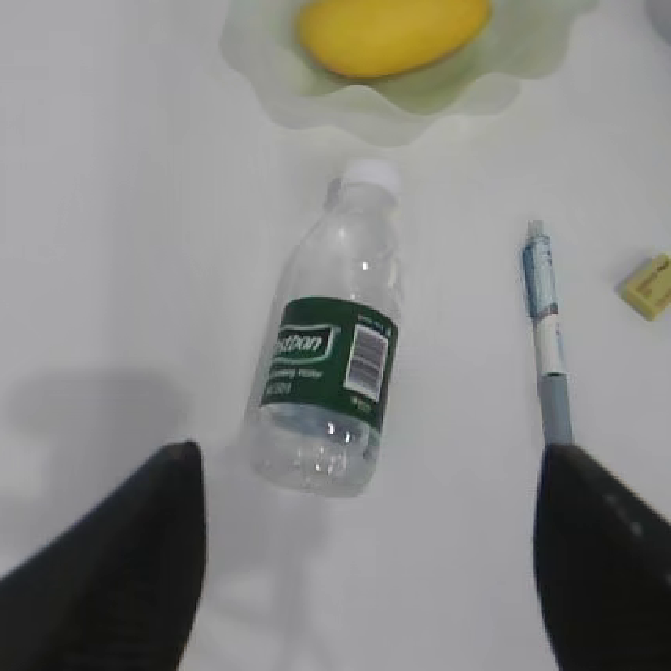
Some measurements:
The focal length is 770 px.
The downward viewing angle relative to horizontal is 65 deg.
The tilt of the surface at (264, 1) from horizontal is 31 deg.
